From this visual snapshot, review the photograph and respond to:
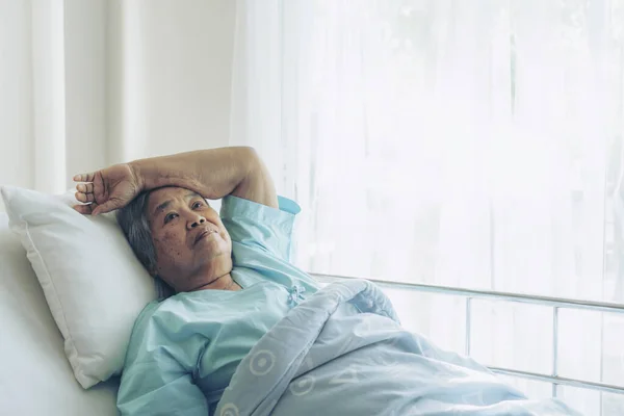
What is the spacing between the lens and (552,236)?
2.00m

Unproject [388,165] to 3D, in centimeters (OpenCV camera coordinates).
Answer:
(26, -14, 228)

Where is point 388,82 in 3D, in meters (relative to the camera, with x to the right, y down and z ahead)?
(0.25, -0.42, 2.26)

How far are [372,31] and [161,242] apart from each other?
1.14 m

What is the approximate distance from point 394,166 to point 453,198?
0.78 feet

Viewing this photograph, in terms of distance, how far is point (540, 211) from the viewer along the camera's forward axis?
201cm

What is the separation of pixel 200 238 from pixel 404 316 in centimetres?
99

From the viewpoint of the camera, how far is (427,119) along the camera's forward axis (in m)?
2.18

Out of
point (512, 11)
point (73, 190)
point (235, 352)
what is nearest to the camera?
point (235, 352)

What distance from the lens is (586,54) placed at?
193cm

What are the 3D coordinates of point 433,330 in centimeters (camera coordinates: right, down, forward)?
(40, 40, 222)

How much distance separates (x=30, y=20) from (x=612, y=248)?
2.02 meters

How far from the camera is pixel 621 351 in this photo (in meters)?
1.93

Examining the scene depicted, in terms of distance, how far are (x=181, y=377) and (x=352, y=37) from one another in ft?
4.65

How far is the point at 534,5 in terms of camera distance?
1.98 metres

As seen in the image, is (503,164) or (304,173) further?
(304,173)

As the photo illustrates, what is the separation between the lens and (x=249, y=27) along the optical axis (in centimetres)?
246

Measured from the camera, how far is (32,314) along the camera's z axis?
1.27 meters

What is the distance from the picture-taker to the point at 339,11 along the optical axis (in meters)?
2.32

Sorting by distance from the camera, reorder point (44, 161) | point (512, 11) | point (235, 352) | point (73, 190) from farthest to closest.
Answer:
1. point (44, 161)
2. point (512, 11)
3. point (73, 190)
4. point (235, 352)

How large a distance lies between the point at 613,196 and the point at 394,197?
0.68m

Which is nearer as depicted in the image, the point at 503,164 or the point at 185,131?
the point at 503,164

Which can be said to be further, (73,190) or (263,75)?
(263,75)
